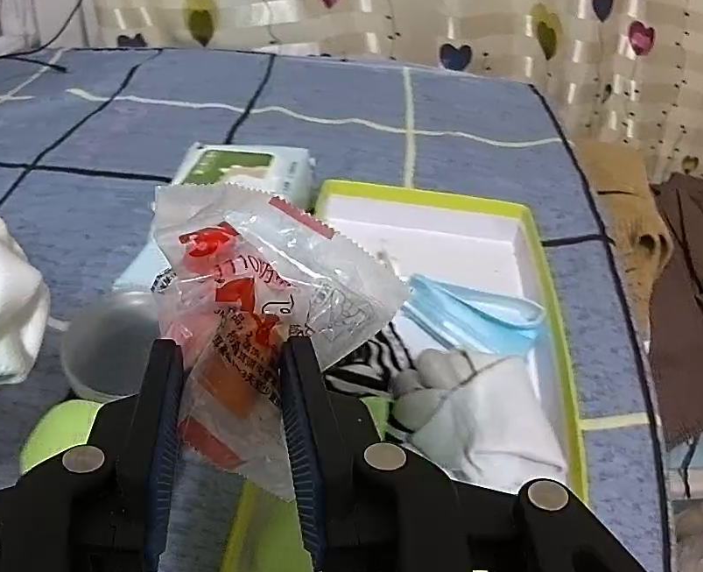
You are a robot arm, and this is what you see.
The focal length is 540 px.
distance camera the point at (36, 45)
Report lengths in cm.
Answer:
74.9 cm
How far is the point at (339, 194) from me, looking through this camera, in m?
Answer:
0.385 m
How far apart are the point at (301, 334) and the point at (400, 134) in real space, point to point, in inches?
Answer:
16.4 in
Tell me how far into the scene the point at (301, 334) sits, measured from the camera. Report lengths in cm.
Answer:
12.7 cm
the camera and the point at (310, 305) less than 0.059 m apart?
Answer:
no
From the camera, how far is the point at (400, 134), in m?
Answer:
0.509 m
